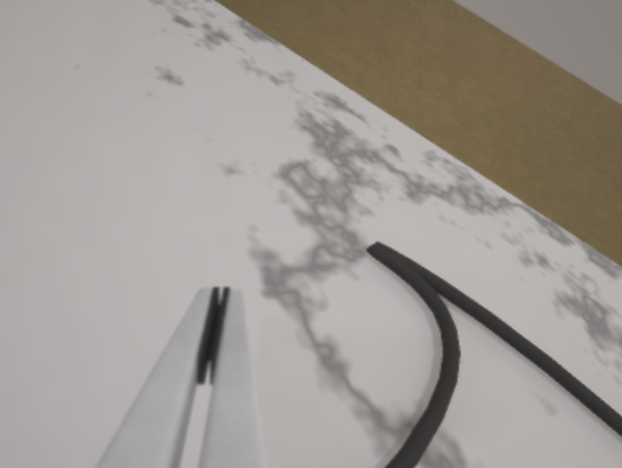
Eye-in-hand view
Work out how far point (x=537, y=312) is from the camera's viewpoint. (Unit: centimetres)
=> 27.6
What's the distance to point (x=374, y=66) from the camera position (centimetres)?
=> 263.6
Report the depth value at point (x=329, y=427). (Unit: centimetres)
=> 18.0
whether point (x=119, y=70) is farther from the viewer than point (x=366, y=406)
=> yes
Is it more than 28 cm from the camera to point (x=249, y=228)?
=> no
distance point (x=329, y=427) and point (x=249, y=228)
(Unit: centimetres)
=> 8.5
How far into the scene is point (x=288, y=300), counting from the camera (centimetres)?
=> 20.8
